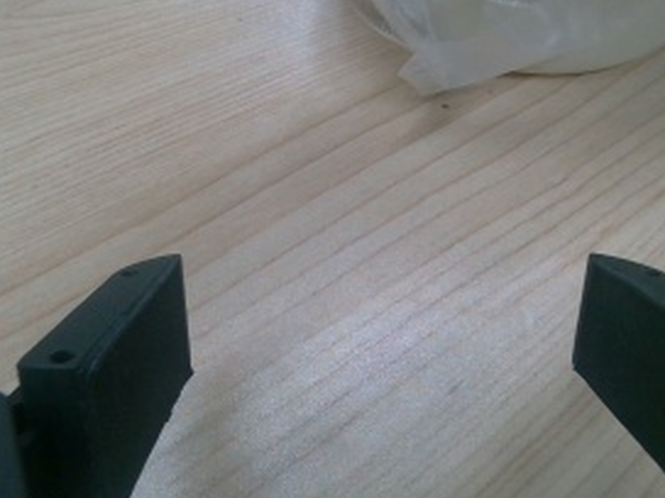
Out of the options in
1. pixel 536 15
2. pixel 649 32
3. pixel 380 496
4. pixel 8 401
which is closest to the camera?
pixel 8 401

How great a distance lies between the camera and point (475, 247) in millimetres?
144

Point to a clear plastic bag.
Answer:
[529, 13]

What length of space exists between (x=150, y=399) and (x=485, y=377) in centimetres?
7.9

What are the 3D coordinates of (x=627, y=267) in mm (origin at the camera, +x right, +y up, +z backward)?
(49, -3, -89)

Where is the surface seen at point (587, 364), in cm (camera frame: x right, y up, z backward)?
(4.6, -2.1, -9.5)

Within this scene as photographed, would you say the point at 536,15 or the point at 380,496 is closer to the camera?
the point at 380,496

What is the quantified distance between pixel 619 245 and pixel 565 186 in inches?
0.88

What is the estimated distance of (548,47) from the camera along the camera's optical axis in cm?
15.5

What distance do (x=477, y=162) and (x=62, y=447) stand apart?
13.1 cm

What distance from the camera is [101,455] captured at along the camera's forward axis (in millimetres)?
66

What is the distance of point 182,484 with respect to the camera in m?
0.113

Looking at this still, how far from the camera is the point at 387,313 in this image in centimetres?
13.4

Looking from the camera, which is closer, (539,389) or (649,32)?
(539,389)

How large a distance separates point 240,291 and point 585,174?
106 millimetres

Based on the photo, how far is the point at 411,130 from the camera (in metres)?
0.164

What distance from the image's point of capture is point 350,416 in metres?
0.121

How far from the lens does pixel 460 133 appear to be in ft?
0.538
